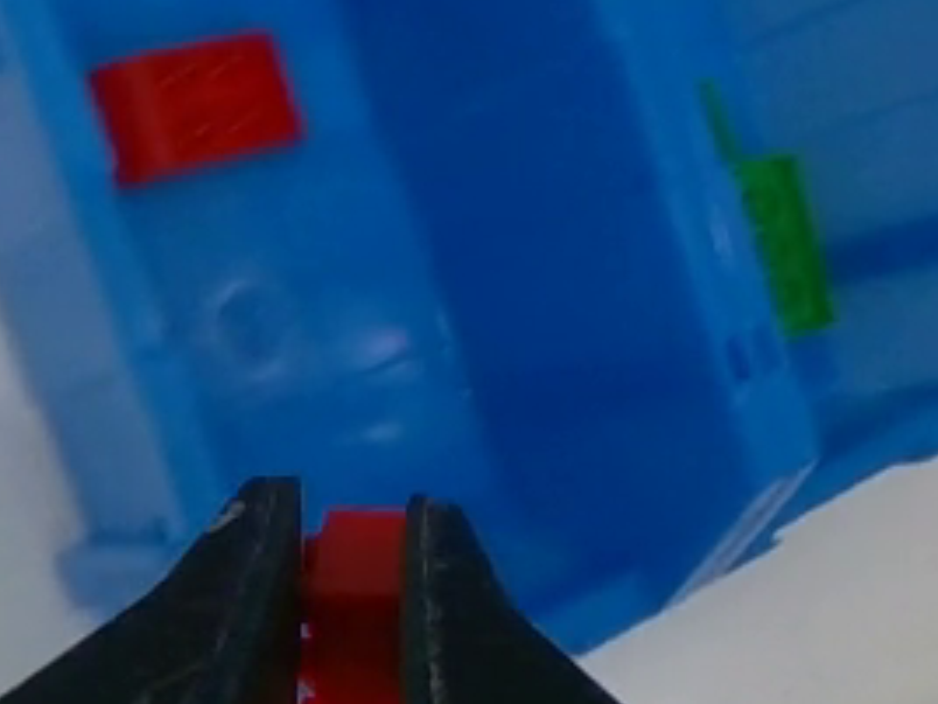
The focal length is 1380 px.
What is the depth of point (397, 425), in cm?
40.9
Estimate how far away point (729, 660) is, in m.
0.464
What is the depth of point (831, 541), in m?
0.493
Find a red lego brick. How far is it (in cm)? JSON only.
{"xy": [208, 103], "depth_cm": 37.2}
